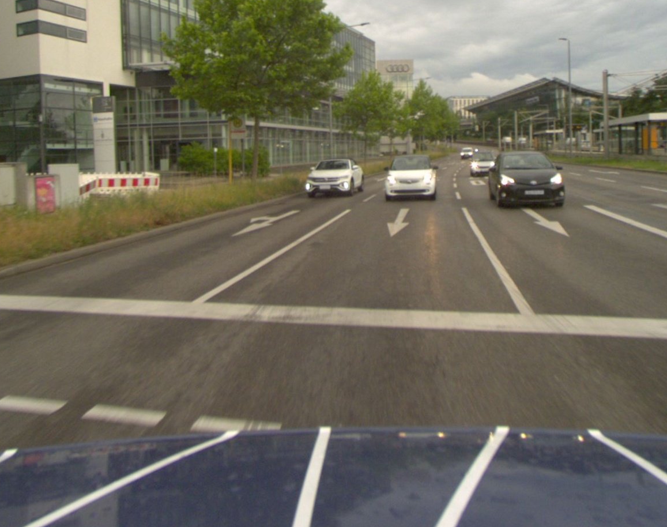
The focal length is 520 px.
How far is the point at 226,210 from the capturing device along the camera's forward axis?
15.3m

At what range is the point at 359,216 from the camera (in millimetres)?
14567

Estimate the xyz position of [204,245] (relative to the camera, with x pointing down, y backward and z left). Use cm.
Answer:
(-36, -1020, 249)

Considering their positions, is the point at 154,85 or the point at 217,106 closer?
the point at 217,106

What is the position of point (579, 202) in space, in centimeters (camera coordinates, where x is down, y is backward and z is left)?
(-189, -1584, -739)

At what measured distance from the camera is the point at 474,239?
33.5 ft

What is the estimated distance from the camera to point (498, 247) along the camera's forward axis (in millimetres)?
9377

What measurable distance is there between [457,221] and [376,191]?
1118 centimetres

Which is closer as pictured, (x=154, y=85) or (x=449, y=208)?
(x=449, y=208)

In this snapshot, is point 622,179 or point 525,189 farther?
point 622,179

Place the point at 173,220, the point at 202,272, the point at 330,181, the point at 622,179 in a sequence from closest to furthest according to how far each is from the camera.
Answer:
the point at 202,272
the point at 173,220
the point at 330,181
the point at 622,179

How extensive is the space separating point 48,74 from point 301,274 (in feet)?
124

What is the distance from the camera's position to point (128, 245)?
10129mm

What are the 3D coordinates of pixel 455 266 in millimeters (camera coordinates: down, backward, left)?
(7, -8014, -1804)

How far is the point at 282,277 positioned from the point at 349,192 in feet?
45.4

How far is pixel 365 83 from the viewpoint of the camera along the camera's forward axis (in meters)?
46.3

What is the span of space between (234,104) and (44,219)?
13.5 metres

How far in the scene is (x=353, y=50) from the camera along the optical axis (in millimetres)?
21323

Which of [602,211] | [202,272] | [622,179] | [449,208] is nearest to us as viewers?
[202,272]

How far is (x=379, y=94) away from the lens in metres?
45.1

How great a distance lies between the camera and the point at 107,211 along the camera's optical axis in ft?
33.4

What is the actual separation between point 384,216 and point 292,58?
1005cm

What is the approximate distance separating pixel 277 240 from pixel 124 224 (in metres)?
3.30
